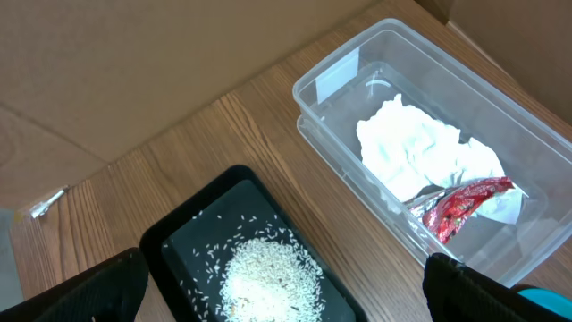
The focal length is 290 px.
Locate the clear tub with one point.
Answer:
[331,144]

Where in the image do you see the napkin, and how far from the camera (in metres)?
(411, 148), 0.416 metres

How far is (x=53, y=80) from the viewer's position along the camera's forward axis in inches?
12.92

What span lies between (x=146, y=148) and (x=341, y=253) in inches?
14.06

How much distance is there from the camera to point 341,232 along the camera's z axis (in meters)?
0.404

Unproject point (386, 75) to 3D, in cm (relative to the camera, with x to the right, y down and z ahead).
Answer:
(16.1, -14.1, 47.1)

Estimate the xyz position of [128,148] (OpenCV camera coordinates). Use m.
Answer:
(-0.265, -0.022, 0.481)

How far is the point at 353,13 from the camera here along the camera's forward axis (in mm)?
539

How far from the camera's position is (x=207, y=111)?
19.68 inches

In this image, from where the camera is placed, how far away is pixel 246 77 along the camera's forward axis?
0.509 metres

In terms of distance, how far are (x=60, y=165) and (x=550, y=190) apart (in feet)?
2.211

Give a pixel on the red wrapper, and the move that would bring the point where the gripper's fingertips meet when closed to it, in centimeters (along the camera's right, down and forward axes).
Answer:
[460, 206], offset (22.0, 2.2, 26.9)

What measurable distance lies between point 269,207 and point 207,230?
0.314 feet

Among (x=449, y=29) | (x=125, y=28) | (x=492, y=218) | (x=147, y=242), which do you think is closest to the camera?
(x=125, y=28)

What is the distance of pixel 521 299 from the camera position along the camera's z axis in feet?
0.210

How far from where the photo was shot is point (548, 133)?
32.5cm

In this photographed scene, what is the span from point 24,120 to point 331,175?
399 mm

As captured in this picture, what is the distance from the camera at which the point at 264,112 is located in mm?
487

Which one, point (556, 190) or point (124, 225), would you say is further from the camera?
point (124, 225)

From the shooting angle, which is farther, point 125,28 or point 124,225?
point 124,225
